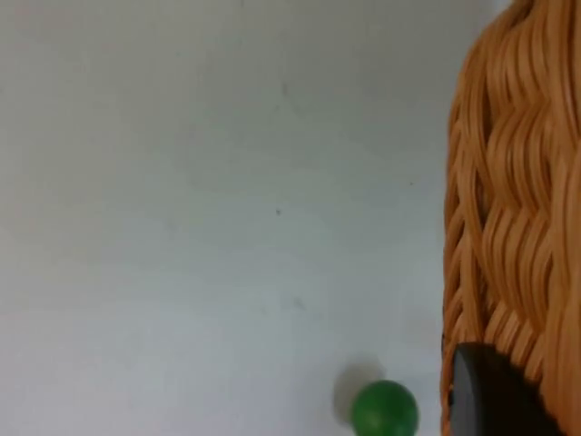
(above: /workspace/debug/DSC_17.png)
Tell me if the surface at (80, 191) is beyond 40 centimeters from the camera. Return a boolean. False
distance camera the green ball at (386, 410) About 35.3 centimeters
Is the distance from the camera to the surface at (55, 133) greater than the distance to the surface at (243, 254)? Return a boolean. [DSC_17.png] False
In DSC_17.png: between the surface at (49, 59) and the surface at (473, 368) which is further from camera The surface at (49, 59)
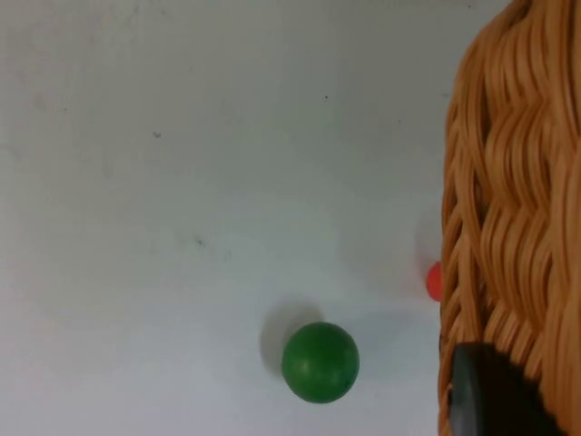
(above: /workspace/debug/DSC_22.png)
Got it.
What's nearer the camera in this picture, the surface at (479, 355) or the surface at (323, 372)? The surface at (479, 355)
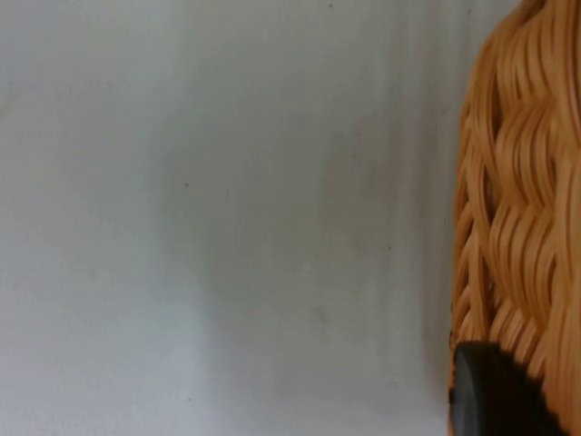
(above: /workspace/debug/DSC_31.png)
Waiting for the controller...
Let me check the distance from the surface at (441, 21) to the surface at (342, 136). About 4.7 centimeters
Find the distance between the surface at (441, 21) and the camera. About 16.7 centimeters
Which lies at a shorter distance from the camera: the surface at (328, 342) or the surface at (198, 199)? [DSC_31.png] The surface at (198, 199)
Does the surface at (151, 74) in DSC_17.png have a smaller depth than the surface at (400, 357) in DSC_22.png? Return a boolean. True
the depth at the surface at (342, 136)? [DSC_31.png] About 16.1 centimeters
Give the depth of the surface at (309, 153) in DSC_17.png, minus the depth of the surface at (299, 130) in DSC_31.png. 18.2 centimeters
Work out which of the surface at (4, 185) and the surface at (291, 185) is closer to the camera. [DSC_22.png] The surface at (4, 185)
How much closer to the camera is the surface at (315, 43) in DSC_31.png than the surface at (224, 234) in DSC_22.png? 15.4 centimeters
